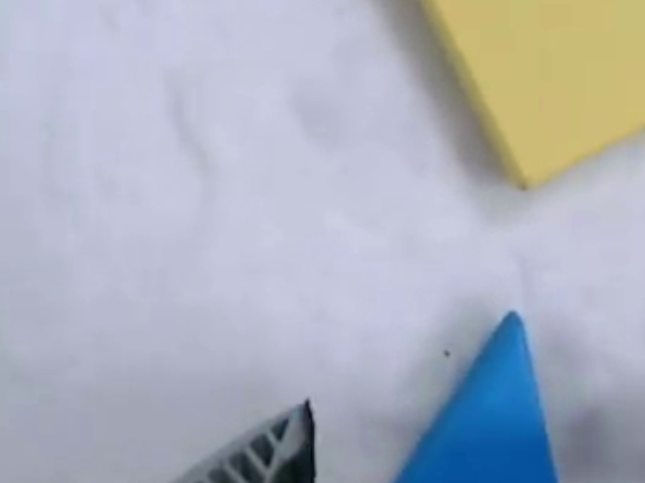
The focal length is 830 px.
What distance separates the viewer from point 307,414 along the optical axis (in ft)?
0.401

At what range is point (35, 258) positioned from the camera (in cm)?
12.6

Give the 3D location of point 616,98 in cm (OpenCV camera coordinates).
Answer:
(3.9, -1.9, 10.9)

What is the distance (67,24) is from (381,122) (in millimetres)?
47

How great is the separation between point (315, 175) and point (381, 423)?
0.128ft

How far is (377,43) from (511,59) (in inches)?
0.80

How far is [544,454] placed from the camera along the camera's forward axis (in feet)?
0.389

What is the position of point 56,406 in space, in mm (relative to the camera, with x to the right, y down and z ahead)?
(-41, 25, 128)

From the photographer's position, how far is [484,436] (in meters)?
0.119

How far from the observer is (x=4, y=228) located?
0.126m

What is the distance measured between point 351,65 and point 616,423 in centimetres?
6.7

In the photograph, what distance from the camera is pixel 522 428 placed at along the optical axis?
11.8cm

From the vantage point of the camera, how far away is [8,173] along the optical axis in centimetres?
12.5

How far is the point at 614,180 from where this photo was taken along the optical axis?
120 mm

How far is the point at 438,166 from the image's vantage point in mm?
121

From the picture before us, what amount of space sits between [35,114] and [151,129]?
0.055 feet

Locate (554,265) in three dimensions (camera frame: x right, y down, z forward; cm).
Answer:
(3.4, 0.4, 12.2)

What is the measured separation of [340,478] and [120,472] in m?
0.034
